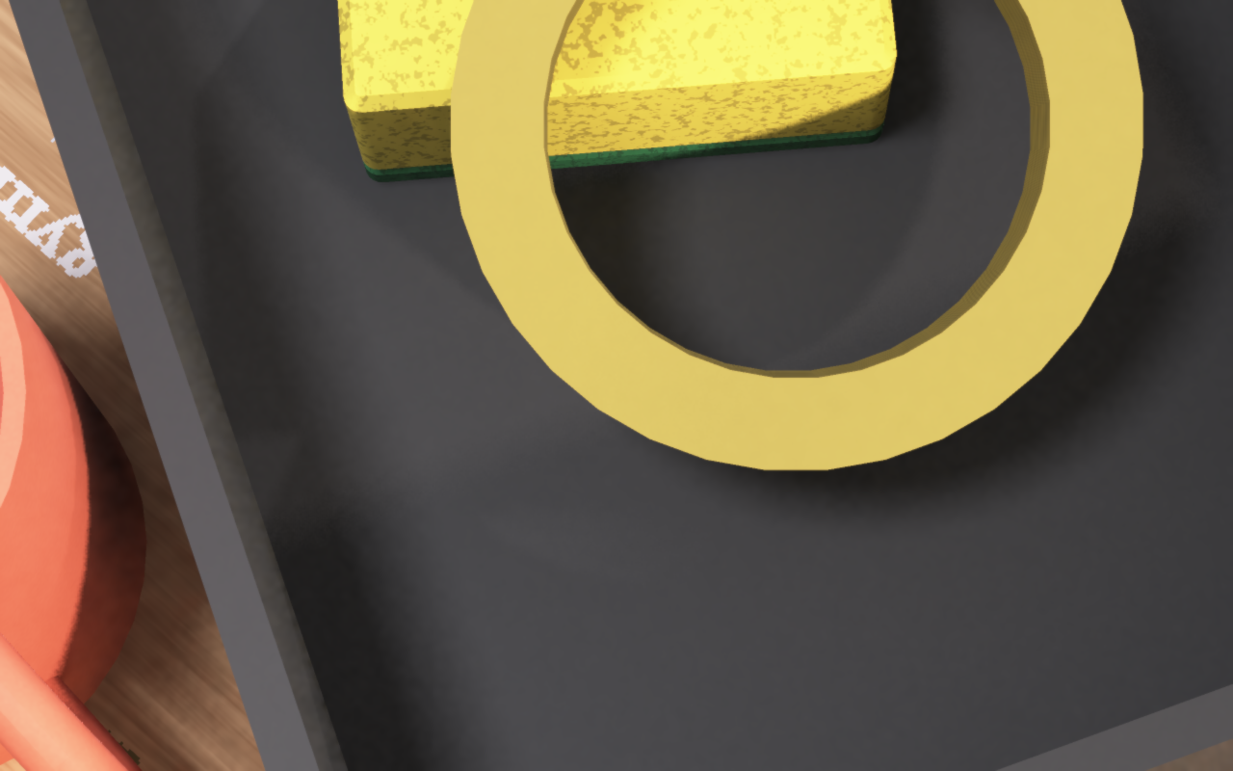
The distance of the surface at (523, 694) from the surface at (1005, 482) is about 86 millimeters.
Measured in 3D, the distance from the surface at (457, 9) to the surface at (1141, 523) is 139 millimeters.
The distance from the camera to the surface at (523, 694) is 527 millimeters.
